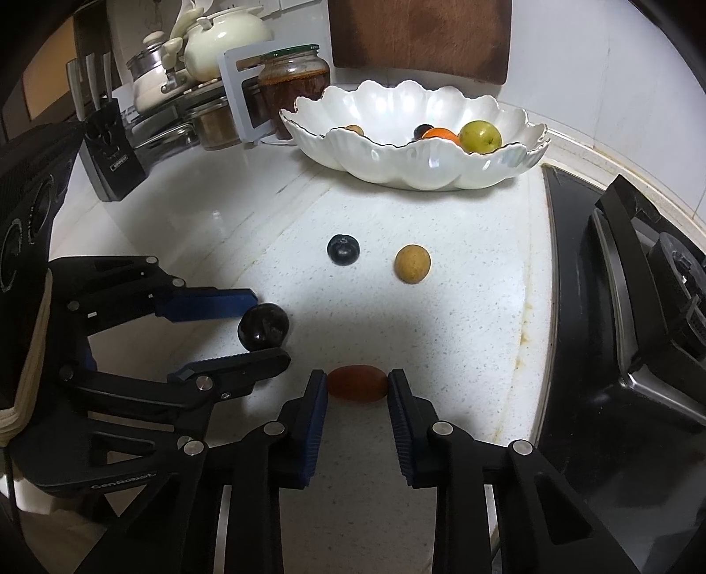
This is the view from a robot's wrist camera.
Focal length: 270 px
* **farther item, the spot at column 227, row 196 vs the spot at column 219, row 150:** the spot at column 219, row 150
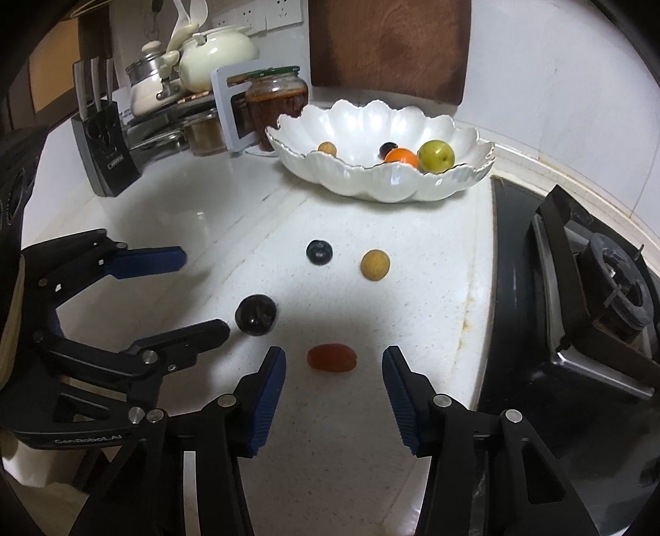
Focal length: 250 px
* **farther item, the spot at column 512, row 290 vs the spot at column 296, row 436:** the spot at column 512, row 290
